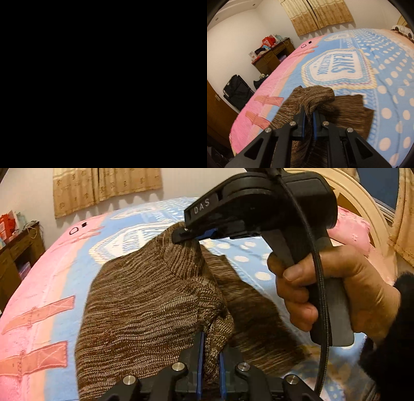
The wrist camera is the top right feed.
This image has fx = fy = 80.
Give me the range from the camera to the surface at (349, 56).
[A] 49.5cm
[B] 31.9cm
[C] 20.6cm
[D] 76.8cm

B

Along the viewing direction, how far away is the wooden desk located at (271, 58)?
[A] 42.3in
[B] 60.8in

B

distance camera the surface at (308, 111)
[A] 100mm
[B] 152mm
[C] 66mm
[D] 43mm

A

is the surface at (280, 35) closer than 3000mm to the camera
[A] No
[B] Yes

B

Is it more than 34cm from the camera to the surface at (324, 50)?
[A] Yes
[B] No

A

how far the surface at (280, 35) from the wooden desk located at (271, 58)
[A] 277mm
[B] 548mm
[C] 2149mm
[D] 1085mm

D

